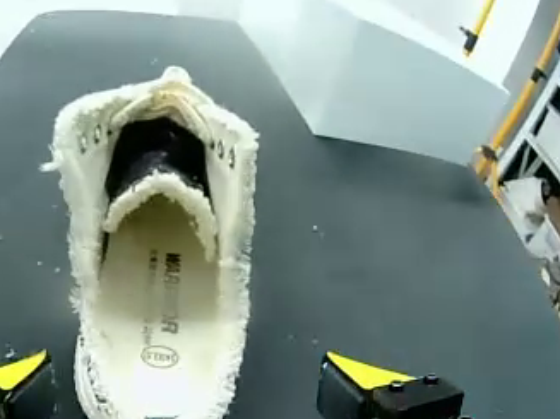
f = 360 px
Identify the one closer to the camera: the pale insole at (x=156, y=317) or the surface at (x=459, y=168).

The pale insole at (x=156, y=317).

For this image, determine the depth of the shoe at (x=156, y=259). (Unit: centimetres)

18.7 centimetres.

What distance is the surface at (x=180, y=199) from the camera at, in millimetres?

158 millimetres.

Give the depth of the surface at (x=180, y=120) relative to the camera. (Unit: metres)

0.206 metres.

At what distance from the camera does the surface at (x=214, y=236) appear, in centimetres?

17.3 centimetres.

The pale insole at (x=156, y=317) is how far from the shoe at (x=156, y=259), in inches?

1.4 inches.

